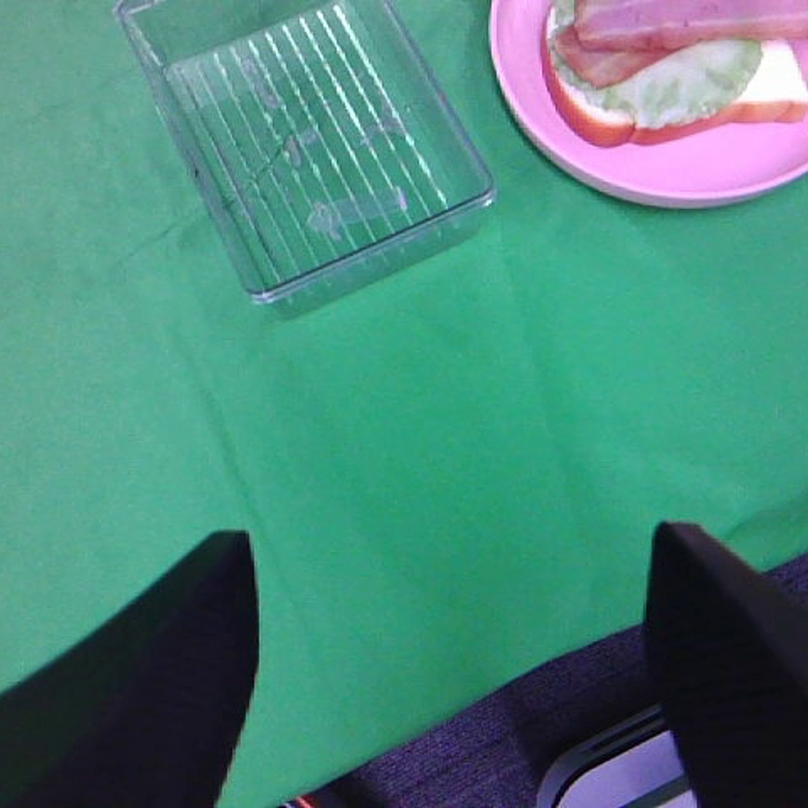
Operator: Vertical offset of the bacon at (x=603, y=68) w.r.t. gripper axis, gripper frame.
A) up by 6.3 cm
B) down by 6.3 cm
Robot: A
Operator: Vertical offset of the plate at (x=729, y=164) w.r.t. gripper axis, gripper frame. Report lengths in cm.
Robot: Up by 1.4 cm
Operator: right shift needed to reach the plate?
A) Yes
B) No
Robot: A
